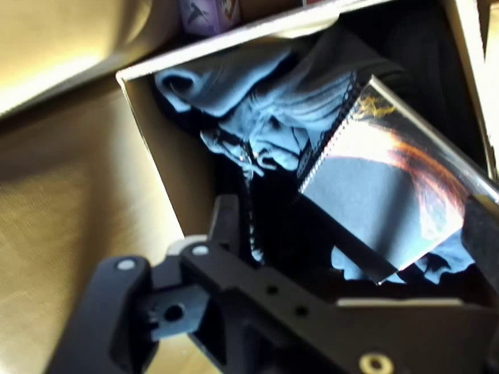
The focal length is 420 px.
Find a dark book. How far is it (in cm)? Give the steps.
Location: (387, 177)
Opposite edges: (328, 134), (444, 240)
Span in the image = sqrt((444 - 328)^2 + (240 - 134)^2) = 157 px
Real span: about 15.3 cm
Depth = focal length * real span / span in the image = 420 * 15.3 / 157 = 40.9 cm
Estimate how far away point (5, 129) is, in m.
0.350
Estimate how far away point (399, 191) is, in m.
0.410
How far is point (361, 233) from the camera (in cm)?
47.9
